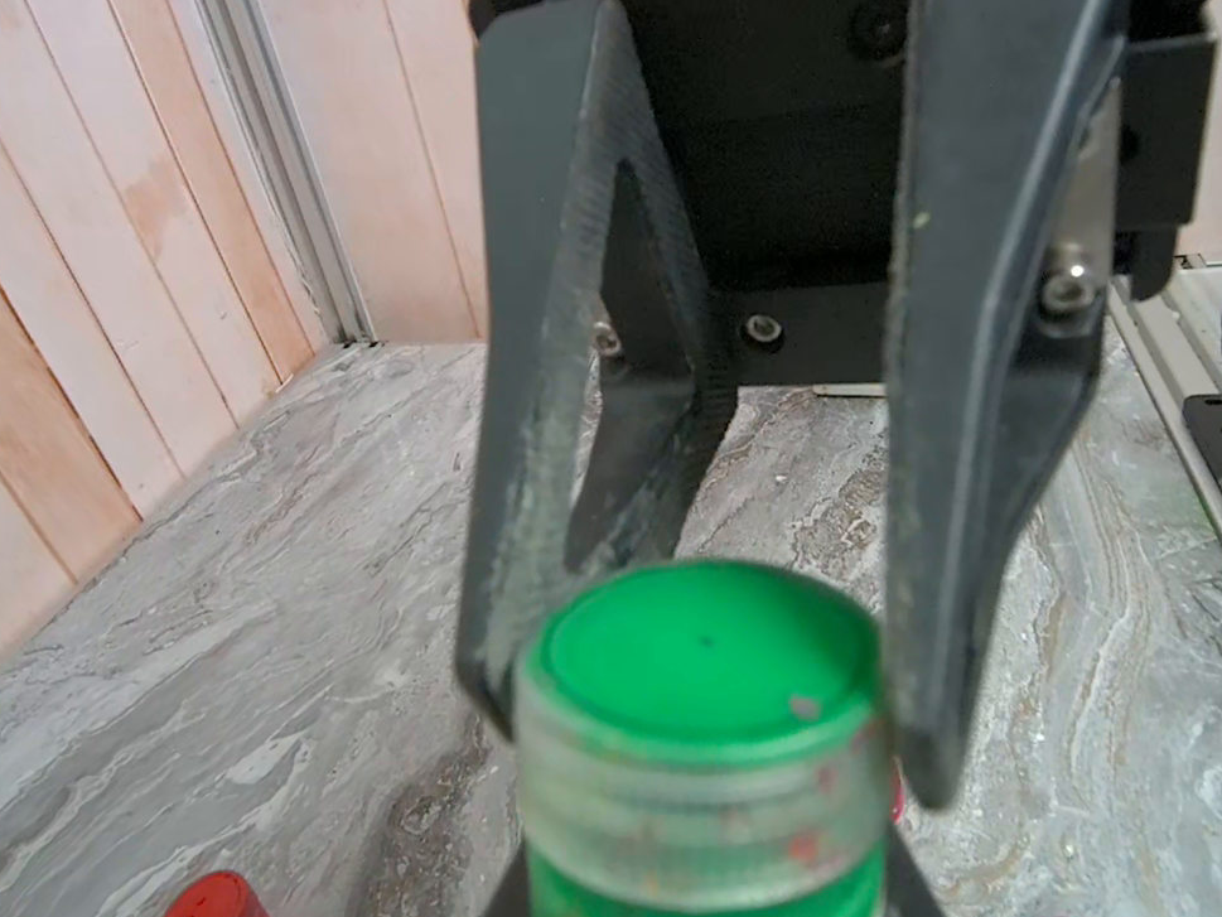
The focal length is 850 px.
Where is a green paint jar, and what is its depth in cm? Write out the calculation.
Position in the image: (698, 684)
Edge pixels: (525, 834), (884, 834)
Span in pixels = 884 - 525 = 359 px
Real span ≈ 2.8 cm
Distance from the camera = focal length × real span / span in pixels = 850 × 2.8 / 359 = 6.6 cm
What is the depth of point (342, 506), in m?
0.592
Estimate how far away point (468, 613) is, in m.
0.079
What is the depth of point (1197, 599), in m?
0.420
